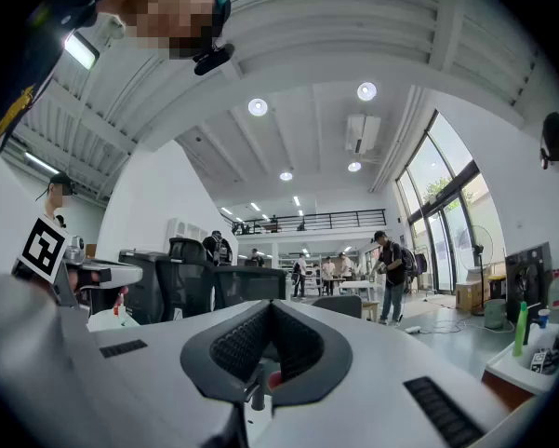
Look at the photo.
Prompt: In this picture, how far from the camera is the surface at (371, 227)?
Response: 5.05 m

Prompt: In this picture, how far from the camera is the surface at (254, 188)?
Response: 6.25 m

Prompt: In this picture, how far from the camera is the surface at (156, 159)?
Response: 1.99 m

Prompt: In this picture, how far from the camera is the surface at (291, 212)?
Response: 6.30 m

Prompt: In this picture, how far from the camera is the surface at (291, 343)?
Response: 0.07 m

